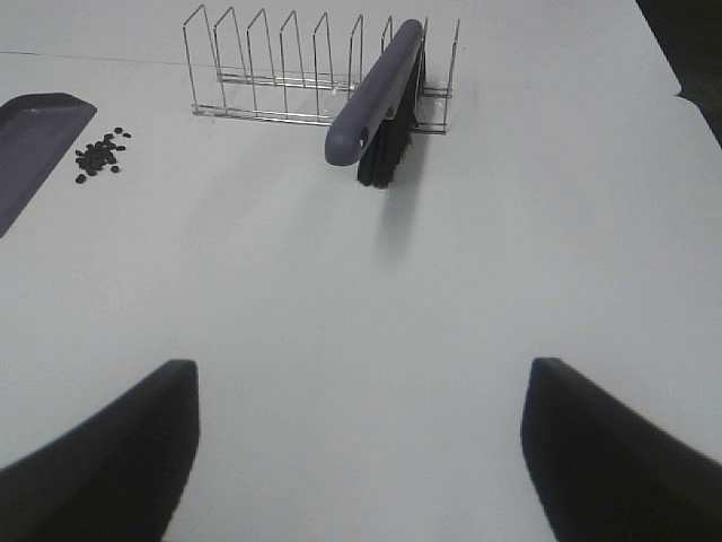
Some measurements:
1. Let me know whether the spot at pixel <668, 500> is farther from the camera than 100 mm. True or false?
False.
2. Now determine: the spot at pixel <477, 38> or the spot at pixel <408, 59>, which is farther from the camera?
The spot at pixel <477, 38>.
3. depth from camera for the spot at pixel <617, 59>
Around 764 mm.
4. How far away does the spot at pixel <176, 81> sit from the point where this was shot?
Around 716 mm.
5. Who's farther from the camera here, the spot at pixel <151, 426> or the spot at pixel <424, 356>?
The spot at pixel <424, 356>.
